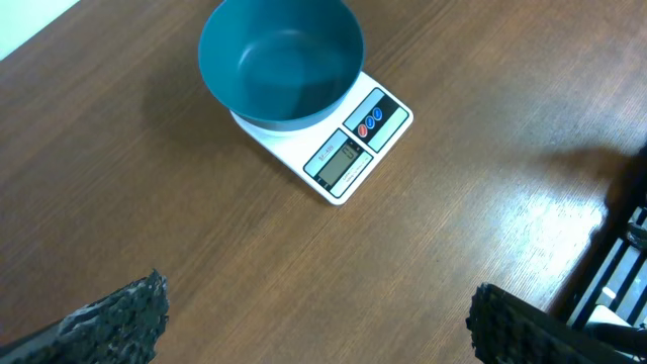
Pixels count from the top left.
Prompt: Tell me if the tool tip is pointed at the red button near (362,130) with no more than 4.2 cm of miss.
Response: nope

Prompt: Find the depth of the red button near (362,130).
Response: The red button near (362,130) sits about 39.7 cm away.

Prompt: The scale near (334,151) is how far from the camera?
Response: Approximately 38.9 cm.

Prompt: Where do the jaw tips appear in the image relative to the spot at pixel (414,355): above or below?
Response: The jaw tips appear above the spot at pixel (414,355) in the image.

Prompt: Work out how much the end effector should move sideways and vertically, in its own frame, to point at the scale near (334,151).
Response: The sideways and vertical offset from the gripper's axis to the scale near (334,151) is 1.1 cm to the right and 6.6 cm down.

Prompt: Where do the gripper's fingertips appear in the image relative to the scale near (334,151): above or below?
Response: In the image, the gripper's fingertips are below the scale near (334,151).

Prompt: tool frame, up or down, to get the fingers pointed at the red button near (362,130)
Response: To aim directly at the red button near (362,130), the end effector must shift, in its own frame, down.

